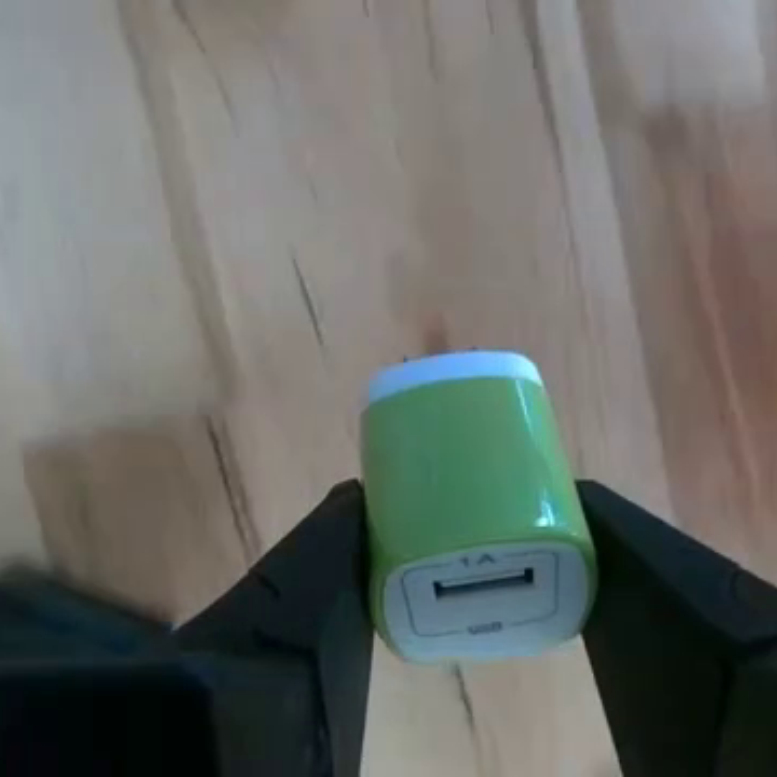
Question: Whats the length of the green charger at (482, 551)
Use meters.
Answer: 0.041 meters

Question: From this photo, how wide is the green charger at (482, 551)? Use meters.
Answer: 0.026 meters

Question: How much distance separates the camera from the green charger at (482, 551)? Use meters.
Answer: 0.080 meters

